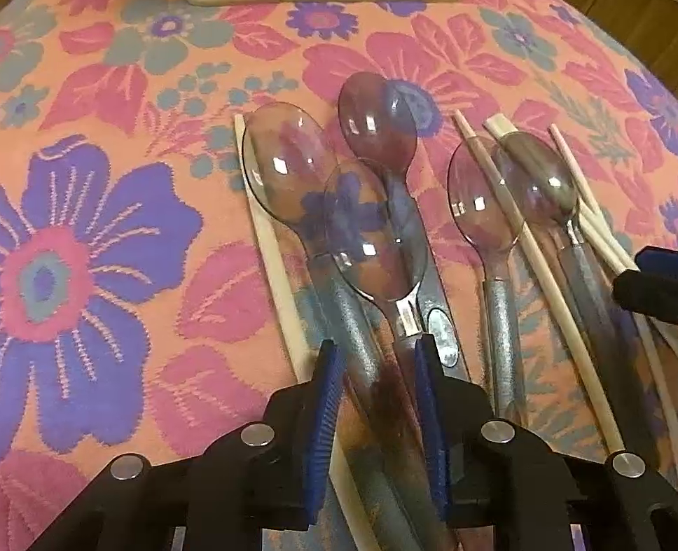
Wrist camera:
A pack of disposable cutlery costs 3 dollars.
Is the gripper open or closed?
Open
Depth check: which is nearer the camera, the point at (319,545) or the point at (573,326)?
The point at (319,545).
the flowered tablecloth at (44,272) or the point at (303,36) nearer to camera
The flowered tablecloth at (44,272).
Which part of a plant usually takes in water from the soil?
The roots
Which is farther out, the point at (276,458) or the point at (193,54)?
The point at (193,54).
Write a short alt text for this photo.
Clear plastic spoons and pale wooden sticks lie on a colourful floral cloth in front of a black gripper.
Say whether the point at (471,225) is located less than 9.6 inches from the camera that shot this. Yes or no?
Yes.
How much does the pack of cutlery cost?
The pack of cutlery costs 3 dollars.
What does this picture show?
It shows several see-through spoons and thin wooden sticks spread on a bright floral cloth, with black gripper fingers at the bottom edge.
